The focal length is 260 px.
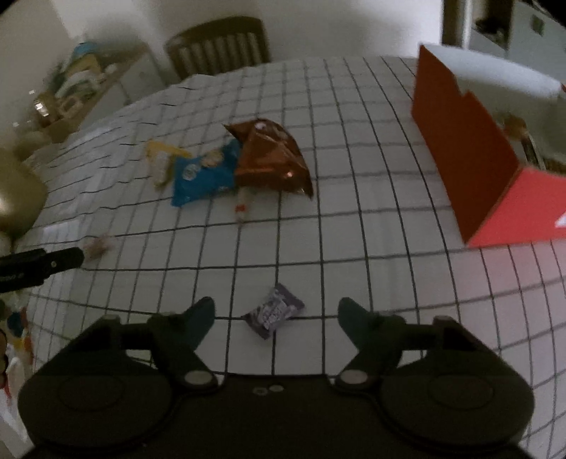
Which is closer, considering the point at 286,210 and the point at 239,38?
the point at 286,210

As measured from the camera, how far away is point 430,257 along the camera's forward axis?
199mm

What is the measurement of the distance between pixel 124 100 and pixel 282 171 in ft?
2.790

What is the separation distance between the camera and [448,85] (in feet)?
0.569

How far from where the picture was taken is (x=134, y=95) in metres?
0.767

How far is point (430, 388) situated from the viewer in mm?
47

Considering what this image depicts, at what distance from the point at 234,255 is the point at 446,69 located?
27.1cm

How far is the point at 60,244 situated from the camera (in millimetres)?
311

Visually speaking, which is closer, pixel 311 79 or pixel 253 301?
pixel 253 301

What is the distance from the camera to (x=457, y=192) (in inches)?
7.88

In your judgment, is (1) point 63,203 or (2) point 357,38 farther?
(2) point 357,38

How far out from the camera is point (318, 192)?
0.837 feet

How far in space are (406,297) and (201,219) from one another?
0.690 feet

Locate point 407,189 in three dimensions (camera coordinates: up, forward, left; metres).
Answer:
(0.052, 0.236, -0.129)

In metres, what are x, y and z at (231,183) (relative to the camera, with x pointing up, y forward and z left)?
(0.058, 0.260, 0.047)

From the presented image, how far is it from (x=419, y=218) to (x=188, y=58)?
1134 mm

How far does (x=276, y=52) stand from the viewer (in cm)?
89.8

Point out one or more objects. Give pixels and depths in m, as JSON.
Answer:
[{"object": "small purple wrapper", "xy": [274, 311], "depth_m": 0.201}, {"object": "checked tablecloth", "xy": [354, 212], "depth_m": 0.235}, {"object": "brown glossy bag", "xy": [271, 160], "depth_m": 0.226}, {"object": "red cardboard box", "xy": [471, 166], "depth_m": 0.169}]
